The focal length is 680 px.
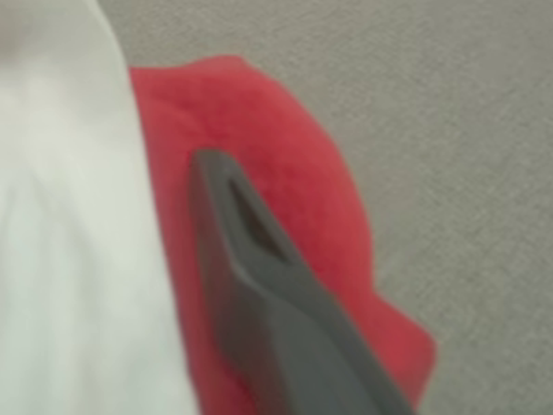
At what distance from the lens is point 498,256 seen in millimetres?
269

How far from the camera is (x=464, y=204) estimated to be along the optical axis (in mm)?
281

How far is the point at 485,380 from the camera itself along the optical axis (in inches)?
9.05

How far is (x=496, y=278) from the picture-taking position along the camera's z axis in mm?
261

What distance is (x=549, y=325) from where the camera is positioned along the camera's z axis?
10.06 inches

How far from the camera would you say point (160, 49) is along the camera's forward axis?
29.3cm

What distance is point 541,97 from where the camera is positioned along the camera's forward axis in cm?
35.5

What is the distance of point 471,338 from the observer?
238mm

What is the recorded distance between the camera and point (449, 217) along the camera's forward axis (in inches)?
10.77
